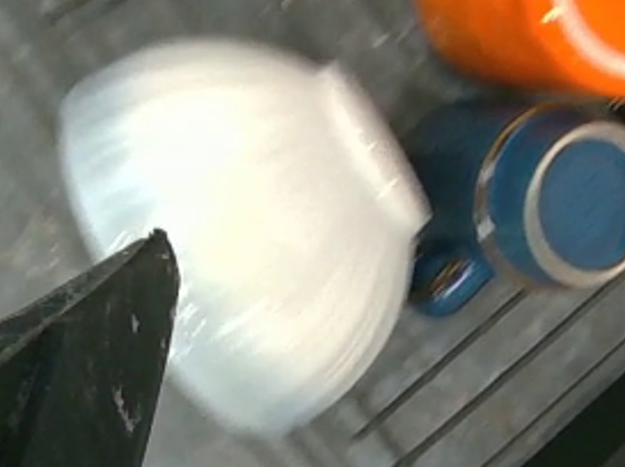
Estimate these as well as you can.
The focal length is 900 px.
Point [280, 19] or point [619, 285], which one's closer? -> Point [280, 19].
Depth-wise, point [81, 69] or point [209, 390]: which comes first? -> Point [209, 390].
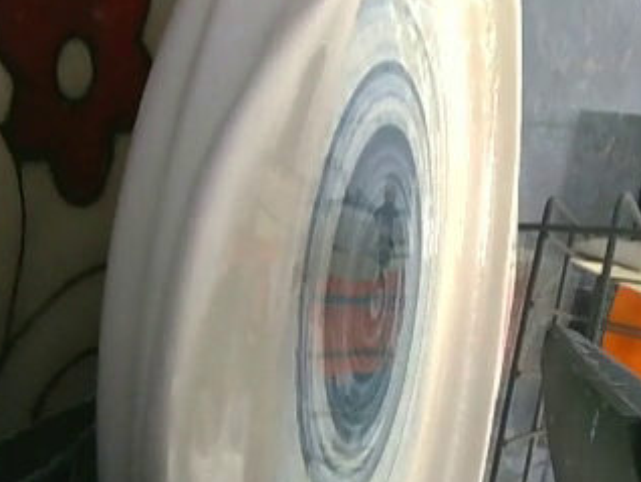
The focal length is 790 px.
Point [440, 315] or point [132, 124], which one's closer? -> Point [132, 124].
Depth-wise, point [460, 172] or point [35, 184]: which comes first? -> Point [35, 184].
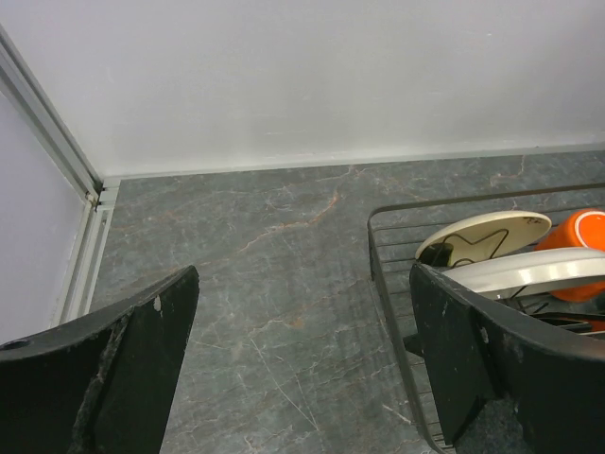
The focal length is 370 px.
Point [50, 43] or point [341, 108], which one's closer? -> Point [50, 43].
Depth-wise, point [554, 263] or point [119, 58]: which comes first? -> Point [554, 263].
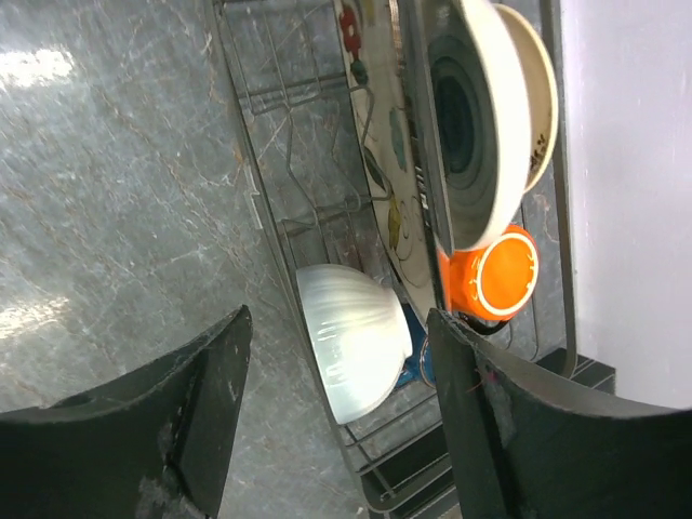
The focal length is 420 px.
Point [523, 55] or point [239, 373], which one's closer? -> Point [239, 373].
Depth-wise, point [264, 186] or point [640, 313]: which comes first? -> Point [264, 186].
